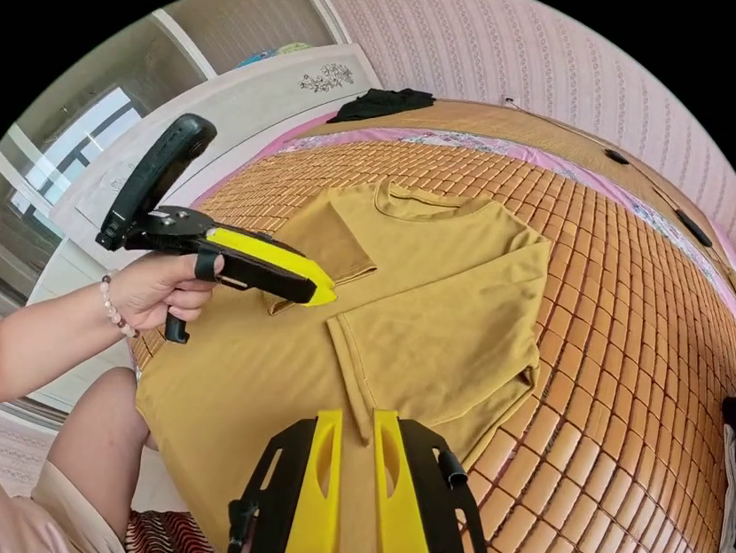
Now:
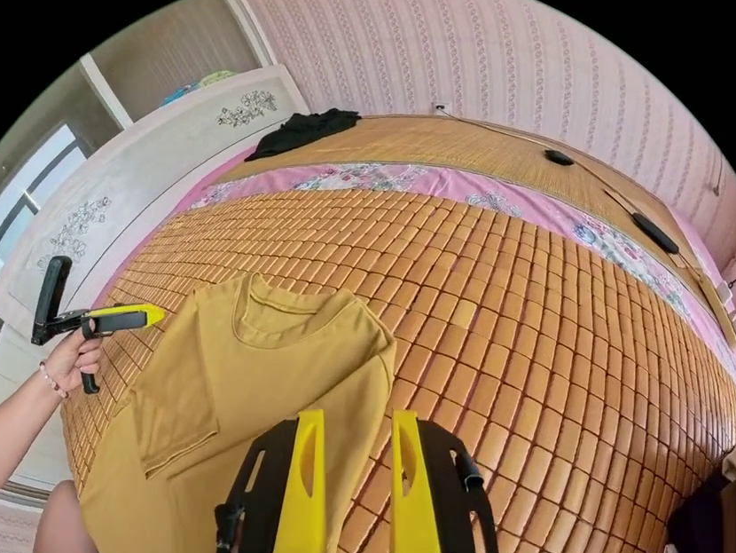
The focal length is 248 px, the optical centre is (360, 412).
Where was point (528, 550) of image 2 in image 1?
[644, 378]
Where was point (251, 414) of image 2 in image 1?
[411, 259]
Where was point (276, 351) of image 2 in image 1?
[428, 225]
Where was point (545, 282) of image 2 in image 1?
[616, 229]
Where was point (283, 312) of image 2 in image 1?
[427, 205]
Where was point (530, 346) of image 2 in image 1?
[614, 257]
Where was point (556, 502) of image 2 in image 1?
[652, 351]
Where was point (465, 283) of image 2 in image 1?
[565, 214]
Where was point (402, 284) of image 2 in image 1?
[521, 205]
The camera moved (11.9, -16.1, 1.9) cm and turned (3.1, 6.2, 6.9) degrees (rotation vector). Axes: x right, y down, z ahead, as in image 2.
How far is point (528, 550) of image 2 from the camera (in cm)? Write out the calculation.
Match in image 1: (644, 378)
Lens distortion: too large to triangulate
Estimated depth ≈ 14.8 cm
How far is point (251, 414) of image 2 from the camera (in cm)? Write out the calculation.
Match in image 1: (411, 259)
Lens distortion: too large to triangulate
Estimated depth ≈ 23.4 cm
